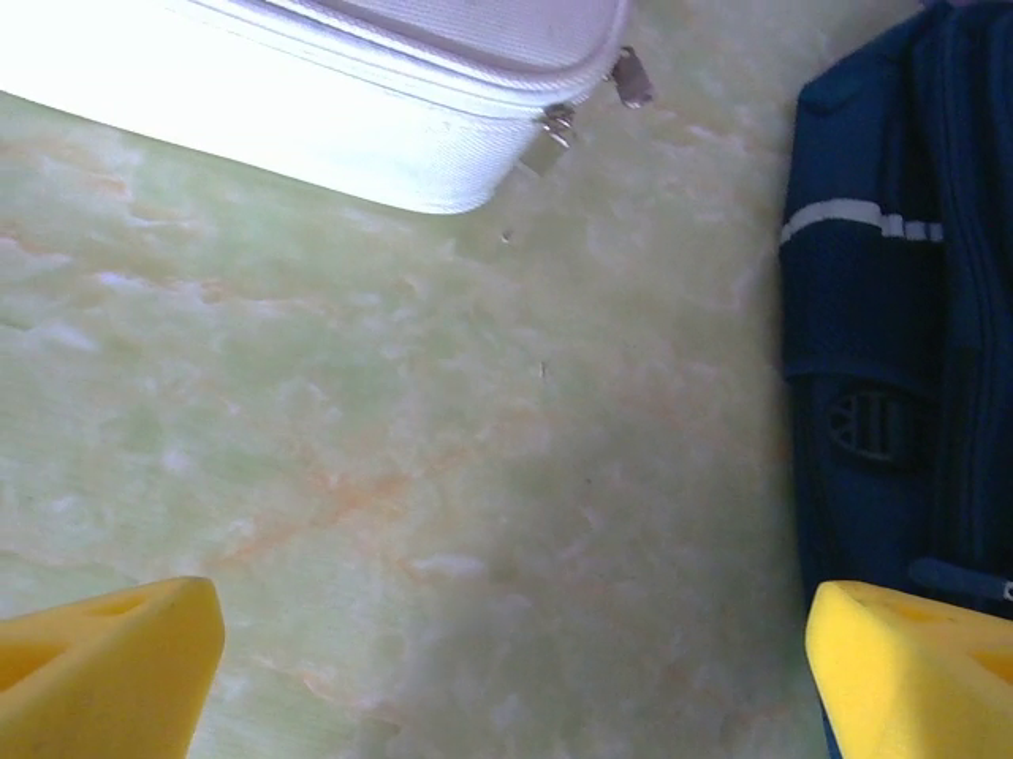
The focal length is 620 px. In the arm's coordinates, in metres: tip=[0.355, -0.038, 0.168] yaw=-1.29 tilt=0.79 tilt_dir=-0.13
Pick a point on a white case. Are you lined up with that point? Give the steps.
White case: at (405, 103)
Spot straight below the gripper: (364, 529)
Offset right in the picture ≈ -0.007 m, ignoring height (the point only appears right of the landing spot because of the viewpoint)
Offset up in the picture ≈ 0.127 m
Picture right, in the arm's axes = (cos(yaw), sin(yaw)) = (cos(-1.29), sin(-1.29)) = (0.277, -0.961)
Picture up, in the arm's axes = (-sin(yaw), cos(yaw)) = (0.961, 0.277)
Move = offset right × picture right + offset up × picture up = -0.007 × (0.277, -0.961) + 0.127 × (0.961, 0.277) = (0.120, 0.042) m
New position = tip + move = (0.355, -0.038) + (0.120, 0.042) = (0.475, 0.004) m
Distance to move = √(0.120² + 0.042²) = 0.127 m
Lined up (within 0.02 m)? 0.127 ≥ 0.02, so no
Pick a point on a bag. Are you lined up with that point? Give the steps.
Bag: at (898, 209)
Spot straight below the gripper: (364, 529)
Offset right in the picture ≈ 0.235 m
Offset up in the picture ≈ 0.150 m
Picture right, in the arm's axes = (cos(yaw), sin(yaw)) = (cos(-1.29), sin(-1.29)) = (0.277, -0.961)
Picture up, in the arm's axes = (-sin(yaw), cos(yaw)) = (0.961, 0.277)
Move = offset right × picture right + offset up × picture up = 0.235 × (0.277, -0.961) + 0.150 × (0.961, 0.277) = (0.209, -0.184) m
New position = tip + move = (0.355, -0.038) + (0.209, -0.184) = (0.564, -0.222) m
Distance to move = √(0.209² + (-0.184)²) = 0.278 m
Lined up (within 0.02 m)? 0.278 ≥ 0.02, so no
